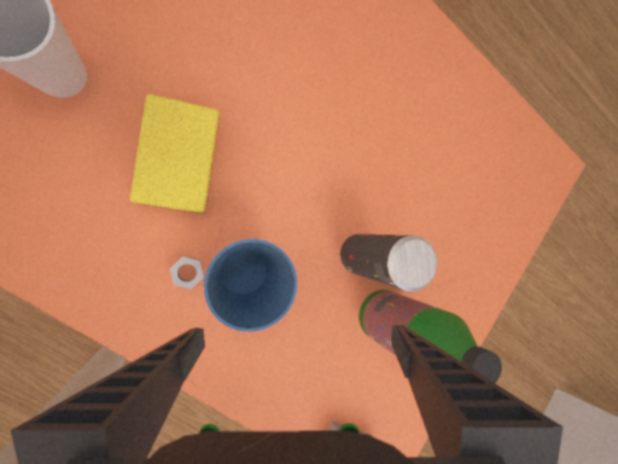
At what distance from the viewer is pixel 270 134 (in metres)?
0.412

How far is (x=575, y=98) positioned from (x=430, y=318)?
1.933 meters

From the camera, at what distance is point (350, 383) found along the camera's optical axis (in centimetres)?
44.3

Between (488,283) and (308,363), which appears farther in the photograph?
(488,283)

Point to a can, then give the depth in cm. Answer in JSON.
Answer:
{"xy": [390, 259], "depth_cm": 31.1}

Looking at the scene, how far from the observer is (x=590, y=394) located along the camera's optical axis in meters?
1.701

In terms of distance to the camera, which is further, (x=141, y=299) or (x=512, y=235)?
(x=512, y=235)

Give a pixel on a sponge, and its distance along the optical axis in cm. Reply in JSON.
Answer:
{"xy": [174, 155], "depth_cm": 35.6}

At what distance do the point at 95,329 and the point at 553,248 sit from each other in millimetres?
1895

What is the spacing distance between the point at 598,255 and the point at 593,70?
0.927 metres

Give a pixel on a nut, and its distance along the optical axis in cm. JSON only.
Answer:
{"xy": [184, 282], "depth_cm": 37.1}

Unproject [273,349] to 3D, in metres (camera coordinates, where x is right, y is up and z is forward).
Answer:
(-0.044, -0.145, 0.415)

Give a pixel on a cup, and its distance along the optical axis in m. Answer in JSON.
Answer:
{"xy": [250, 285], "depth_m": 0.403}

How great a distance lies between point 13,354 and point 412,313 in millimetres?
1277

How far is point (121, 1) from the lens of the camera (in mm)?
367

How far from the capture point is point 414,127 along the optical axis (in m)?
0.465

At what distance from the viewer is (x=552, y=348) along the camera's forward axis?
1.631 m

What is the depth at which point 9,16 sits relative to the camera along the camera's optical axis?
0.294m

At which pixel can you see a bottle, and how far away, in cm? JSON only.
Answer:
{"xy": [429, 326], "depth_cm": 32.0}

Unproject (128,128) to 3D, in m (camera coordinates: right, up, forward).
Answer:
(-0.198, 0.113, 0.370)

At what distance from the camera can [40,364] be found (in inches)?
42.04
